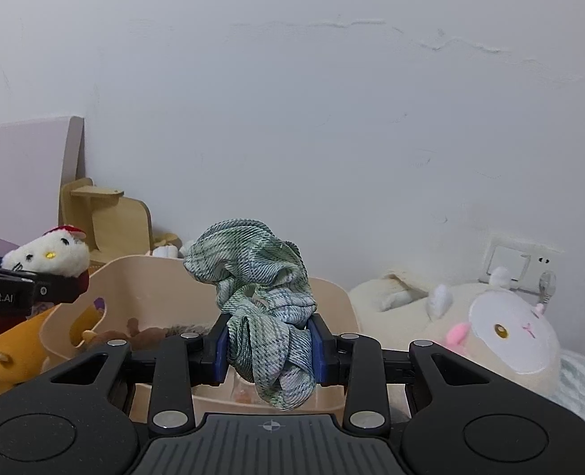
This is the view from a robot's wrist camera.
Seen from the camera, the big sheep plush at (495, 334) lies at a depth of 11.3 in.
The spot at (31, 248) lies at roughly 7.2 in from the camera.
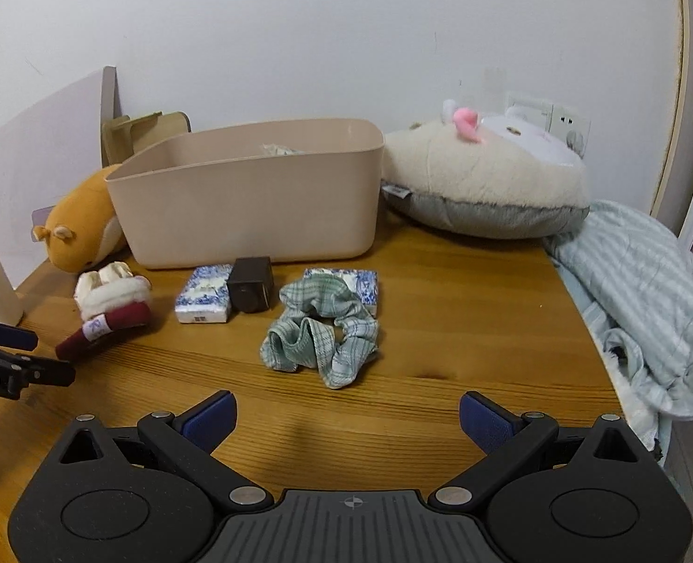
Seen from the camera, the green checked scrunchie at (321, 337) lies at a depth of 8.7 in.
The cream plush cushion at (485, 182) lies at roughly 12.4 in from the camera.
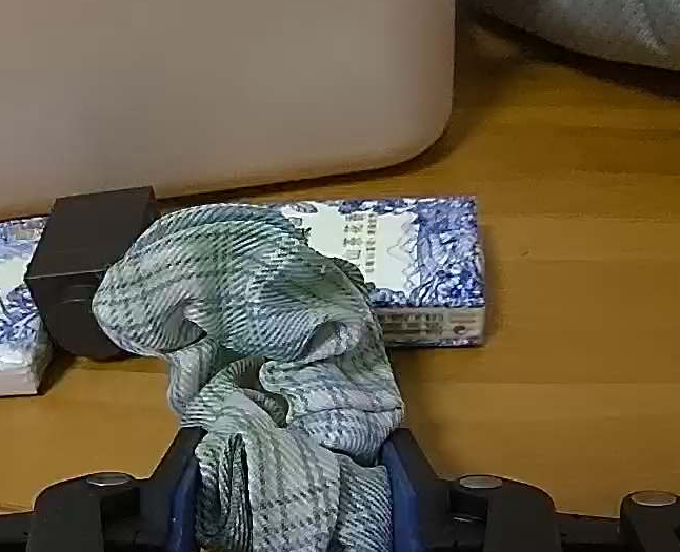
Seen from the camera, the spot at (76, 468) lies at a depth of 7.6 in.
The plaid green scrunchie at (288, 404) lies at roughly 5.3 in from the camera.
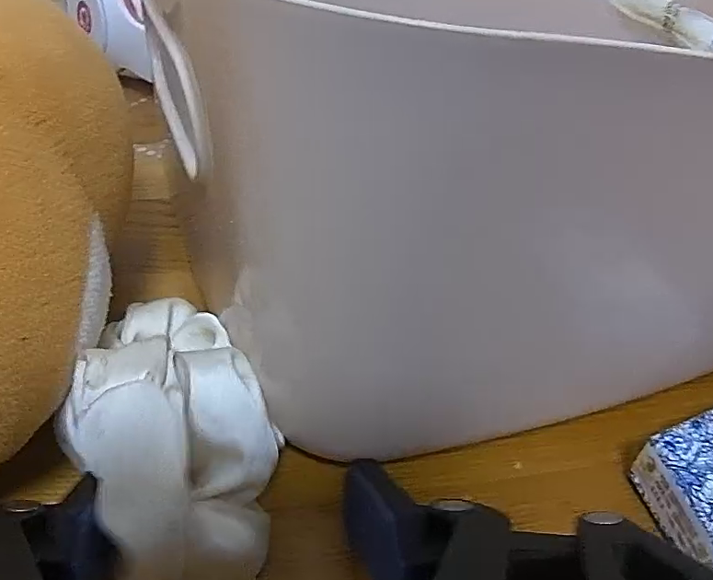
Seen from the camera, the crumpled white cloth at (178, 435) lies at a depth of 4.7 in.
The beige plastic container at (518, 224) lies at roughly 4.8 in from the camera.
